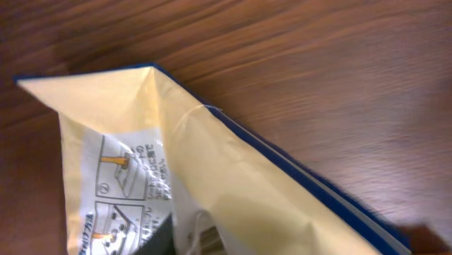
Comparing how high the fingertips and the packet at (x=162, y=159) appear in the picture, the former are lower.
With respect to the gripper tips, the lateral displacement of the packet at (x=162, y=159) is 1 inch to the left.
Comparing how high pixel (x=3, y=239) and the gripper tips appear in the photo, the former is lower.
